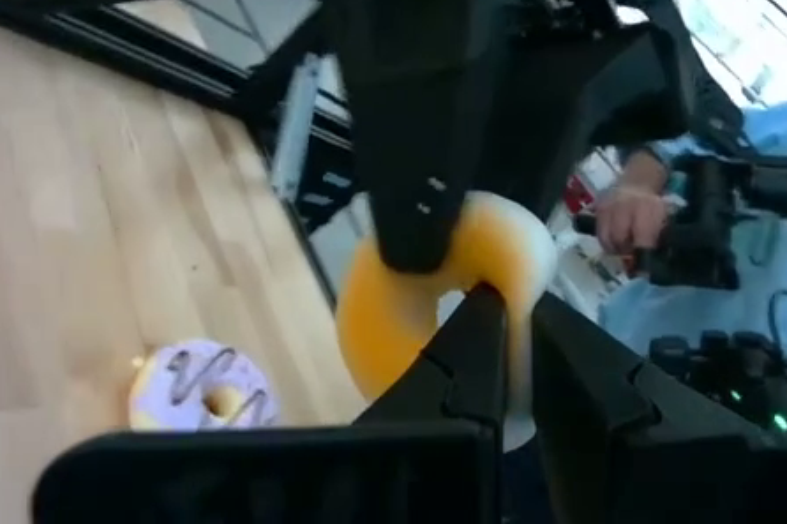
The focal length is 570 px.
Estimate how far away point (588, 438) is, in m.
0.068
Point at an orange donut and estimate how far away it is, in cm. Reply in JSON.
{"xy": [502, 249], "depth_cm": 10.8}
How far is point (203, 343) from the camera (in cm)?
32.4
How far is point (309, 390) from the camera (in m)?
0.421
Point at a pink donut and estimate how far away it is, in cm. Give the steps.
Pixel: (200, 390)
Opposite edges: (134, 384), (267, 384)
Size in the image = 267 - 134 = 133 px
Actual size ~ 6.8 cm
Distance from the camera = focal length * actual size / size in the image = 570 * 6.8 / 133 = 29.1 cm
